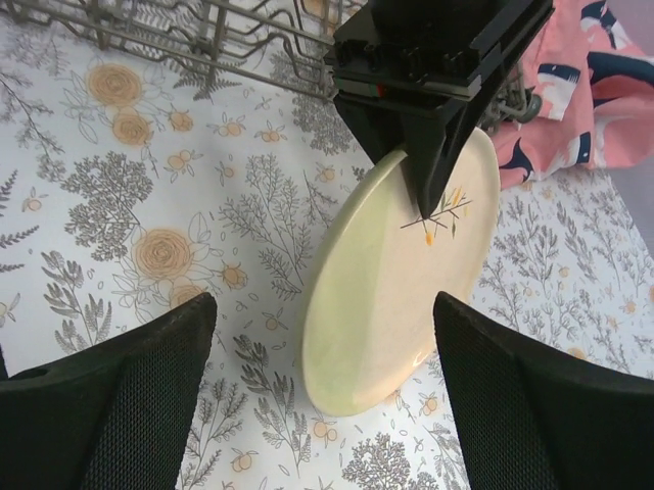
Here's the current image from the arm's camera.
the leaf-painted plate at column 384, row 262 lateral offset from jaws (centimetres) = right: 3.4
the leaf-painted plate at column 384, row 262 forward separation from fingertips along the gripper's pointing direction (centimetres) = 6.3
